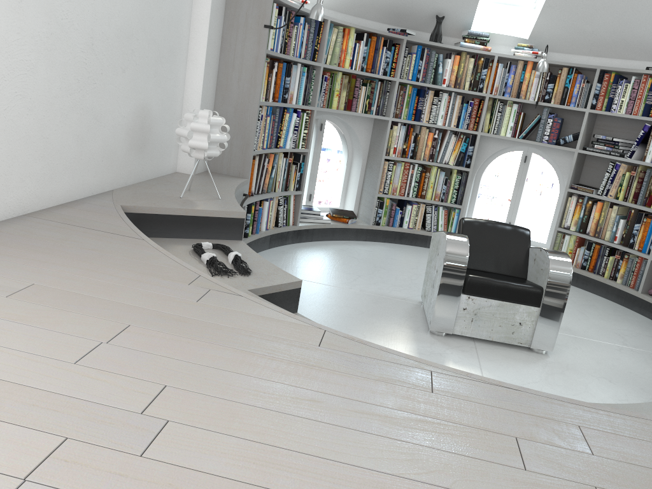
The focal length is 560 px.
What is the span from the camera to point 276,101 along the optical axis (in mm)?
4619

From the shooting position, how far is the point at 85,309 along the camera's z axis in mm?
1711

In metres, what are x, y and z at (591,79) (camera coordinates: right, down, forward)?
(2.59, -1.44, 5.51)

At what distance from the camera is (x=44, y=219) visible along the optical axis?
8.22 ft

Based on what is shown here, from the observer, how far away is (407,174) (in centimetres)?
581

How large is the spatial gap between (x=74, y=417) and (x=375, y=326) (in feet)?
8.78

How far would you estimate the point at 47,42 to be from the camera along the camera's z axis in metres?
2.47

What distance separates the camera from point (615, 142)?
5.19m

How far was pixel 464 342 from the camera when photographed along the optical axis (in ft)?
12.1

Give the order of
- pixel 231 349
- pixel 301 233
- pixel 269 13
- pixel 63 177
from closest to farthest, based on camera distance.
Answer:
pixel 231 349, pixel 63 177, pixel 269 13, pixel 301 233

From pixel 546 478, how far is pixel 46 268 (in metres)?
1.69

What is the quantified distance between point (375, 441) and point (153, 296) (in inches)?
37.3

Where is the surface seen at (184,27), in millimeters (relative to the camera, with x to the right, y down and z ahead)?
(-952, -1349, 3810)

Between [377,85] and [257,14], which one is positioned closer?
[257,14]

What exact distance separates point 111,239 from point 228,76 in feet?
7.09

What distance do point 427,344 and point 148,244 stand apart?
1.94 m

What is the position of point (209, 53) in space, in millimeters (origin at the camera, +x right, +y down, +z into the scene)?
(-824, -1230, 3980)

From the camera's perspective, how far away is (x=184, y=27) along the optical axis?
12.5ft

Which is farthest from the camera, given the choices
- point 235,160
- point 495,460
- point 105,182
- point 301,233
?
point 301,233

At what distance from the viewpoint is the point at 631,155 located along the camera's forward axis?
505cm

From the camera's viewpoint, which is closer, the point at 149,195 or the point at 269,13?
the point at 149,195

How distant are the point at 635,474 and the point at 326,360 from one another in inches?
32.1

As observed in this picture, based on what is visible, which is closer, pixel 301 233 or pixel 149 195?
pixel 149 195
